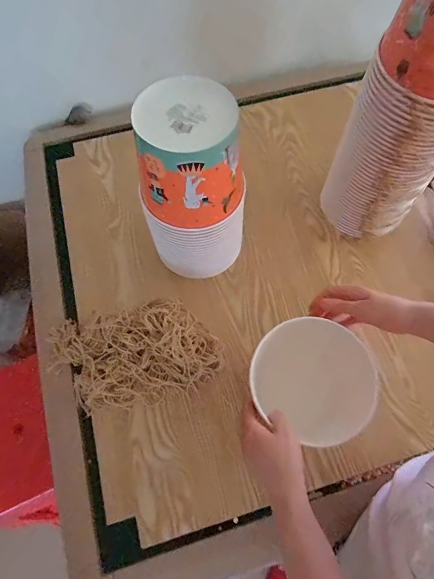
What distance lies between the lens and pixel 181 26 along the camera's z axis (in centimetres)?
68.3

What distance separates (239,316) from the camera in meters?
0.637

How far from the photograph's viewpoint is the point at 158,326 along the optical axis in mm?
587

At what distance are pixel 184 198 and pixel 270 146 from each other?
0.409 metres

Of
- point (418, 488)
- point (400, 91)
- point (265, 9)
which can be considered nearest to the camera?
point (418, 488)

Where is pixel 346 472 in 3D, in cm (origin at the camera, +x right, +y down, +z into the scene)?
(19.9, 28.2, 53.4)

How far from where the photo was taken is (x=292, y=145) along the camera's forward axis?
790 mm

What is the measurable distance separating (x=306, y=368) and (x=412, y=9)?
0.429 meters

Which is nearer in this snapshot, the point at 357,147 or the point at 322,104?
the point at 357,147

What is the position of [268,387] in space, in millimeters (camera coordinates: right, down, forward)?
(67, 128, 457)

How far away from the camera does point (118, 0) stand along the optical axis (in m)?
0.668

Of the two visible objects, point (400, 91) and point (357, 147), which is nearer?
point (400, 91)

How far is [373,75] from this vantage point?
47.7cm

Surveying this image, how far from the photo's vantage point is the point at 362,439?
556 millimetres

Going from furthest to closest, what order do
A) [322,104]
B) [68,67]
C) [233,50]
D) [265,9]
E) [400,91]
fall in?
[322,104], [68,67], [233,50], [265,9], [400,91]

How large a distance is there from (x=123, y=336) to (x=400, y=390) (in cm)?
46.4

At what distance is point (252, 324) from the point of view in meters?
0.633

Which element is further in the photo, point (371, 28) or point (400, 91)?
point (371, 28)

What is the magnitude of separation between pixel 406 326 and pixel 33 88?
2.830ft

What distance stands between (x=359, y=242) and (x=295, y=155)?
24.3 centimetres

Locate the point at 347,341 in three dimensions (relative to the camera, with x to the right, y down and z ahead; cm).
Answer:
(17.4, 7.1, 46.9)

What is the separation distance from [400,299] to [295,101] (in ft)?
1.957

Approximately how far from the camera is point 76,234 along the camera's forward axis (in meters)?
0.718
